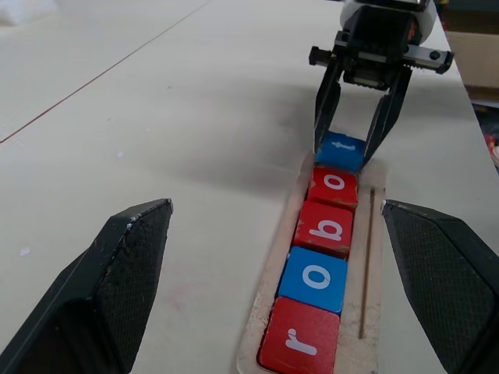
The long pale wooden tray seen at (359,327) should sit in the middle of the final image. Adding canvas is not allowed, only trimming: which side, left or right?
Left
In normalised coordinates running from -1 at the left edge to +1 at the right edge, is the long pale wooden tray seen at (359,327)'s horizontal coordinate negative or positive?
Positive
